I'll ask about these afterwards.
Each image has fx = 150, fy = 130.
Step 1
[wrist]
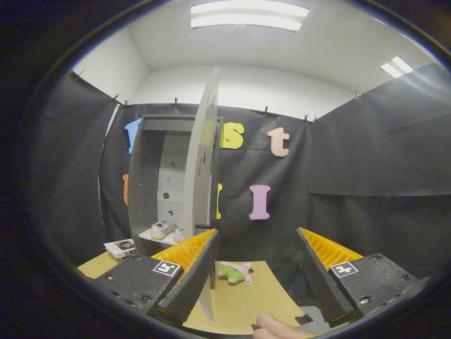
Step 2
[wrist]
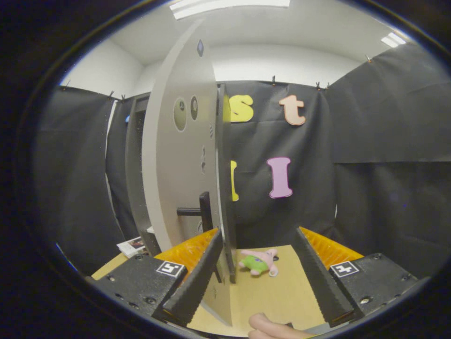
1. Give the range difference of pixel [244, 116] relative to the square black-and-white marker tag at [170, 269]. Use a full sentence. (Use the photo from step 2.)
Pixel [244, 116] is farther from the camera than the square black-and-white marker tag at [170, 269] by 875 mm.
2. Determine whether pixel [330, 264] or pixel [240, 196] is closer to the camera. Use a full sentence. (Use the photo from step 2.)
Between pixel [240, 196] and pixel [330, 264], the nearer to the camera turns out to be pixel [330, 264].
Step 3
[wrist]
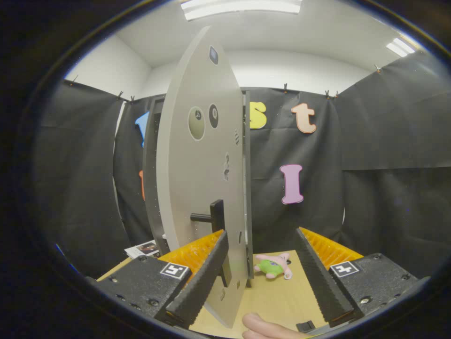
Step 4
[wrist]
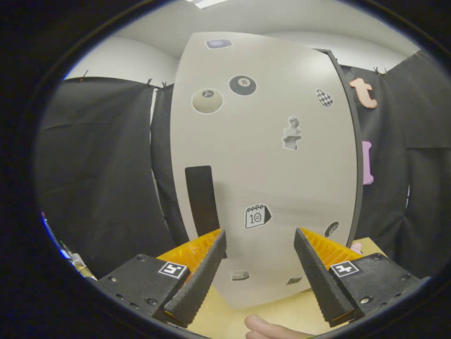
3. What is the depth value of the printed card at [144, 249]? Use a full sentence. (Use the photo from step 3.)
From where the picture was taken, the printed card at [144, 249] is about 697 mm away.
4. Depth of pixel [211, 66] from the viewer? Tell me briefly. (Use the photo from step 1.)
The distance between the lens and pixel [211, 66] is 1406 mm.
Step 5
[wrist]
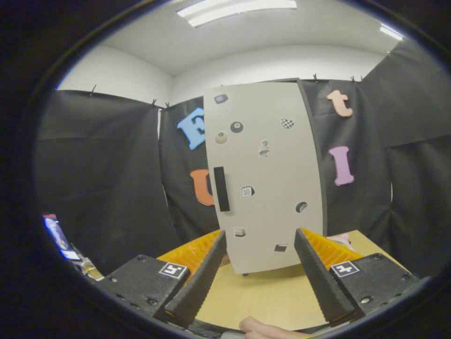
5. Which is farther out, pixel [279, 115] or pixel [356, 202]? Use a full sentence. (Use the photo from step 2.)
Of the two, pixel [279, 115] and pixel [356, 202], the farther is pixel [279, 115].
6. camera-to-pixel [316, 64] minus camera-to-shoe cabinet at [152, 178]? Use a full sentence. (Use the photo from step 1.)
The depth offset of pixel [316, 64] relative to the shoe cabinet at [152, 178] is 233 mm.
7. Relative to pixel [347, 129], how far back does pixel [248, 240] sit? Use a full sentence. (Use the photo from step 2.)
Measured from the camera, pixel [248, 240] sits behind pixel [347, 129] by 376 mm.
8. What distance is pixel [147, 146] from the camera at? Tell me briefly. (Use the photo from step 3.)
Pixel [147, 146] appears at a camera distance of 527 mm.
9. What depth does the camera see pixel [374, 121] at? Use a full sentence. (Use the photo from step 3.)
Judging by eye, pixel [374, 121] is 470 mm from the camera.
